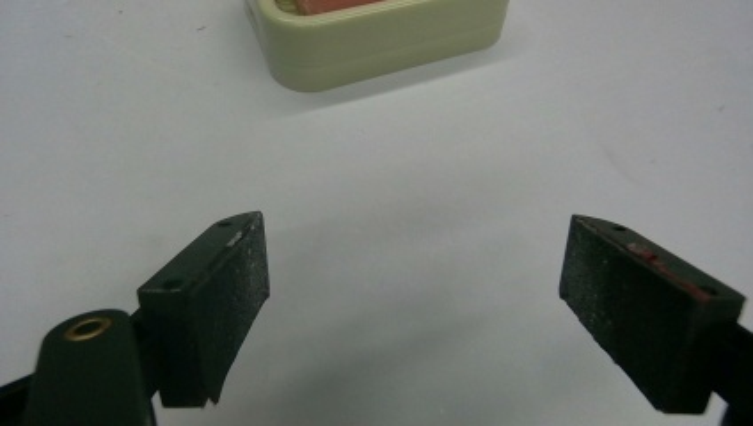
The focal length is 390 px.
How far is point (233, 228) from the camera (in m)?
0.086
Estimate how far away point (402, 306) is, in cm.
13.3
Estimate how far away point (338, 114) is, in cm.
17.2
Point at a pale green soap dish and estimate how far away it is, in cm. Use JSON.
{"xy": [331, 48], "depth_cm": 16.1}
